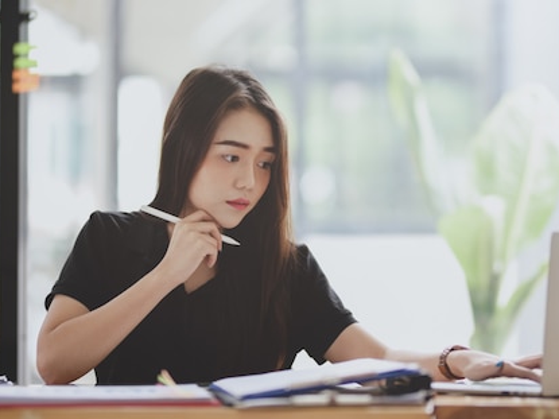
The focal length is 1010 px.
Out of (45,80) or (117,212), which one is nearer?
(117,212)

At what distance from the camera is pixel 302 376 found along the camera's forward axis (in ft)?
5.84

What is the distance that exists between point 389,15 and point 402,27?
0.25 feet

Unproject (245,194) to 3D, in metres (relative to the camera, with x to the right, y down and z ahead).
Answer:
(-0.08, -0.04, 2.50)

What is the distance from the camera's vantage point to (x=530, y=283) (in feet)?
13.4

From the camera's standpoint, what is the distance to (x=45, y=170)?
4.20 metres

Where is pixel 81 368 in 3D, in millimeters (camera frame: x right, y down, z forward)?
(-454, 365, 2348)

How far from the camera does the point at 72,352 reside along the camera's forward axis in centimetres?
233

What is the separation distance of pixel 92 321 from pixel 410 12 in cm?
253

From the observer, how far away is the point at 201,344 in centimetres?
246

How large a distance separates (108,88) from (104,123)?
145mm

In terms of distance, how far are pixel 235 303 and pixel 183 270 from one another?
0.57ft

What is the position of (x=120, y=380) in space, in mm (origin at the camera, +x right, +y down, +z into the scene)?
(-374, 403, 2406)

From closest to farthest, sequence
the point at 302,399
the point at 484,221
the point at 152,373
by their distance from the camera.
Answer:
the point at 302,399
the point at 152,373
the point at 484,221

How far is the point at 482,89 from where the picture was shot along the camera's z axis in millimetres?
4316

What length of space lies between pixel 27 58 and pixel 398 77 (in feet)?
4.95

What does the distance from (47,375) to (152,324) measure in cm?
27

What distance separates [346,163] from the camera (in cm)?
435

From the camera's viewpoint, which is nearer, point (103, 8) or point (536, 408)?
point (536, 408)

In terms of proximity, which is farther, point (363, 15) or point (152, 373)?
point (363, 15)

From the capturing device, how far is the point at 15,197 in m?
3.39

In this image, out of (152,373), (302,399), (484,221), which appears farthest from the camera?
(484,221)

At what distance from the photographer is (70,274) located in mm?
2412
